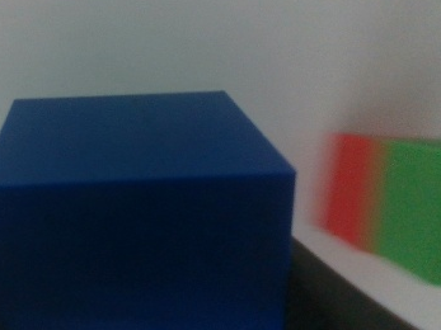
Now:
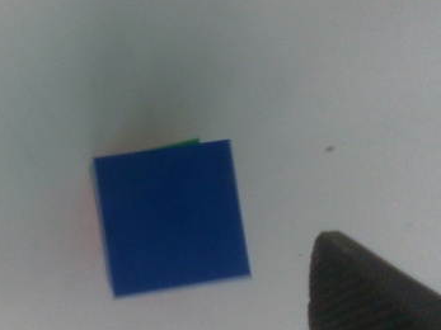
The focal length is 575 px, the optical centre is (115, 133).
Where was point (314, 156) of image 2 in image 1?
out of view
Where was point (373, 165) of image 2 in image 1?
out of view
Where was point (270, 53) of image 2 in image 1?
out of view
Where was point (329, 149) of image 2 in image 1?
out of view
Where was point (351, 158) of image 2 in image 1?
out of view
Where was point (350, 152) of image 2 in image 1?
out of view
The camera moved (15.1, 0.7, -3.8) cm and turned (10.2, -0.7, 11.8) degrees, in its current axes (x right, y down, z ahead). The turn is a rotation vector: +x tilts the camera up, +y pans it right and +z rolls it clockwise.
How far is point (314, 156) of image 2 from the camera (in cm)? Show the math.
Match in image 1: out of view, so can't triangulate
Estimated depth ≈ 33.8 cm
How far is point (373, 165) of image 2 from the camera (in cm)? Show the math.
Match in image 1: out of view, so can't triangulate
Estimated depth ≈ 34.0 cm
